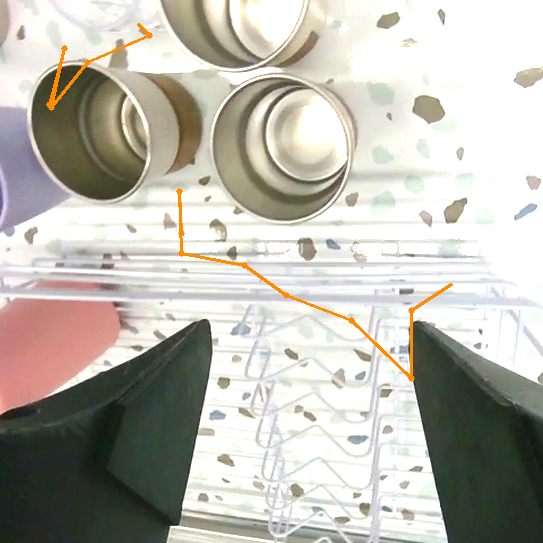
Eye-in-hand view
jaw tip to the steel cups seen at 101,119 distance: 24 cm.
